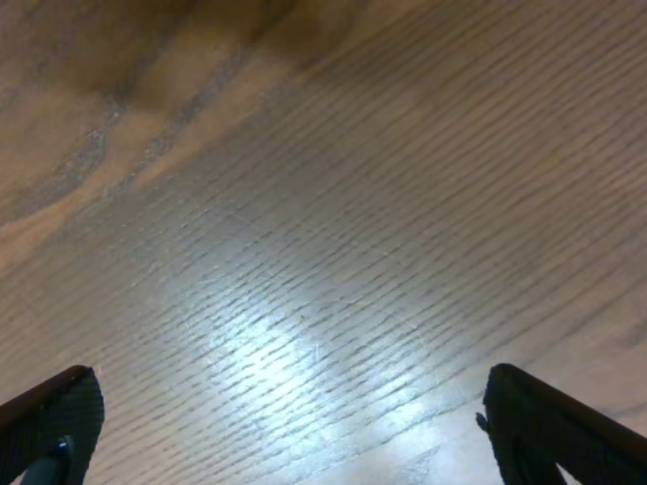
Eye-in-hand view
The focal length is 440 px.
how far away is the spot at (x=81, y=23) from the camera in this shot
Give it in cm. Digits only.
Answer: 14.9
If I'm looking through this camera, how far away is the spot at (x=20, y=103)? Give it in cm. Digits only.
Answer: 15.4
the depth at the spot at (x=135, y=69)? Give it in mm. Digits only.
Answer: 155
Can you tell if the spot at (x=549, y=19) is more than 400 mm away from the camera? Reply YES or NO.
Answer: NO
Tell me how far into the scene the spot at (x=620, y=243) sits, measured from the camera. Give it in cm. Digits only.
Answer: 19.5
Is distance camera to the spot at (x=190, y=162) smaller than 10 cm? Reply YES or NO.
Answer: NO
